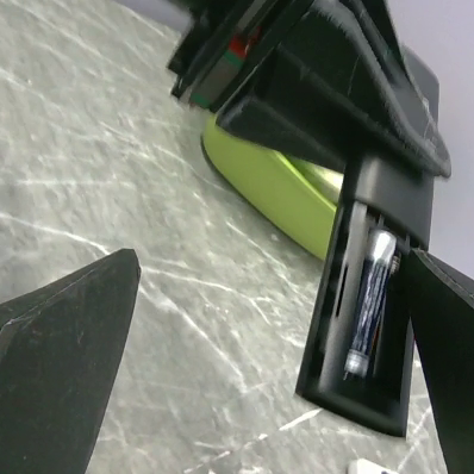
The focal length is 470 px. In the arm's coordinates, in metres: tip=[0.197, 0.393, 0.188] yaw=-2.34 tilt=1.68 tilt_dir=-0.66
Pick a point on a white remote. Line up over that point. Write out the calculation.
White remote: at (360, 469)
Where the gripper would land: (33, 439)
Offset right in the image ≈ 0.255 m
Offset up in the image ≈ 0.046 m, ignoring height (the point only appears below the landing spot because of the viewpoint)
Image right, in the arm's axes = (cos(yaw), sin(yaw)) = (cos(-2.34), sin(-2.34)) = (-0.696, -0.718)
Image up, in the arm's axes = (-sin(yaw), cos(yaw)) = (0.718, -0.696)
Move = offset right * image right + offset up * image up = 0.255 * (-0.696, -0.718) + 0.046 * (0.718, -0.696) = (-0.144, -0.215) m
Goal = tip + move = (0.197, 0.393) + (-0.144, -0.215) = (0.053, 0.178) m
Distance to move = sqrt((-0.144)^2 + (-0.215)^2) = 0.259 m
Lined up already (within 0.02 m)? 0.259 >= 0.02, so no
